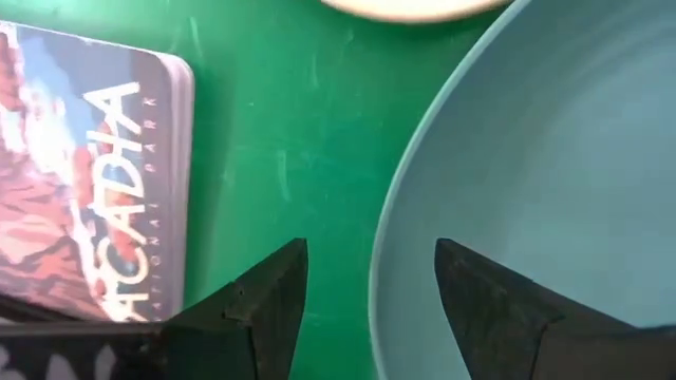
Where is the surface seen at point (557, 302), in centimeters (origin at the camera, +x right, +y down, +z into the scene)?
(4.1, 2.1, 6.5)

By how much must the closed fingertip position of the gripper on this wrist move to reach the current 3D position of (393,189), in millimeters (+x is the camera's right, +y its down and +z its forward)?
(12, -21, 36)

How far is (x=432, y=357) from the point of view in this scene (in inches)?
6.27

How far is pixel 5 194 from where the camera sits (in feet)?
0.574

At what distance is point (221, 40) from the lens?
0.470 ft

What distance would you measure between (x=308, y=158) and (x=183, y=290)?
0.333ft

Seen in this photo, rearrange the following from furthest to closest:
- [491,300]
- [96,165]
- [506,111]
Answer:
[96,165], [506,111], [491,300]

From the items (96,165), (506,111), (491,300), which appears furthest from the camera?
(96,165)

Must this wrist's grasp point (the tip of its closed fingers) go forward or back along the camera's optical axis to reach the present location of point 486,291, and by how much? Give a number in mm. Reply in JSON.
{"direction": "back", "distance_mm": 35}

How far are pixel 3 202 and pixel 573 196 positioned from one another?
272 mm

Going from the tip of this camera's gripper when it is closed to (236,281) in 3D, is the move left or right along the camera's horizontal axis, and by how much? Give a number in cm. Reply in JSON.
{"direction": "left", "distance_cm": 3.3}

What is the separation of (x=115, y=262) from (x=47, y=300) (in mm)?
64

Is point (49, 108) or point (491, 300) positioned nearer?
point (491, 300)

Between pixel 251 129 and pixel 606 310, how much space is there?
0.175 metres

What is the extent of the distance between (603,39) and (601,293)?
10.3 cm

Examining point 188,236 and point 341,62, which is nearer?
point 341,62

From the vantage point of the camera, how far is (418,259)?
14.9 cm

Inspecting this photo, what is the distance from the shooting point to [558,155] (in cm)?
13.4

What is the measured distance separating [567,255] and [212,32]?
0.580 feet

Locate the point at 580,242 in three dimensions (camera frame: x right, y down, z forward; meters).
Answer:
(0.100, 0.021, 0.141)

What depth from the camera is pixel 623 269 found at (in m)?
0.142

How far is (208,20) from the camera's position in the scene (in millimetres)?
142

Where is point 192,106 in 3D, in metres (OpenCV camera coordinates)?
(-0.066, -0.039, 0.151)

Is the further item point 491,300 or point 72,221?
point 72,221

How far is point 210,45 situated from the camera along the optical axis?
145 mm

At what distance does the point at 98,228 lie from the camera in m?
0.172

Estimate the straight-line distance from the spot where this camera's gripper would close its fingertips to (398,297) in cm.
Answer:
5.4
